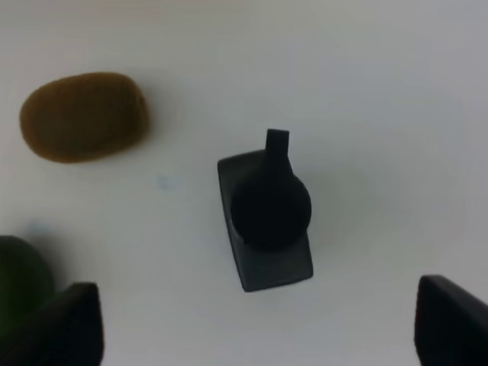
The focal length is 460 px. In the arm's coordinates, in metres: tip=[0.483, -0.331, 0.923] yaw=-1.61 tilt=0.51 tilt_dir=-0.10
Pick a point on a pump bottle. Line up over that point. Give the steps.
Pump bottle: at (263, 221)
Spot straight below the gripper: (247, 277)
Offset right in the picture ≈ 0.006 m
Offset up in the picture ≈ 0.024 m
Picture right, in the arm's axes = (cos(yaw), sin(yaw)) = (cos(-1.61), sin(-1.61)) = (-0.039, -0.999)
Picture up, in the arm's axes = (-sin(yaw), cos(yaw)) = (0.999, -0.039)
Move = offset right × picture right + offset up × picture up = 0.006 × (-0.039, -0.999) + 0.024 × (0.999, -0.039) = (0.024, -0.007) m
Target = tip + move = (0.483, -0.331) + (0.024, -0.007) = (0.507, -0.338) m
Length of the move = √(0.024² + (-0.007)²) = 0.025 m
Lined up before moving (within 0.02 m)? 0.025 ≥ 0.02, so no
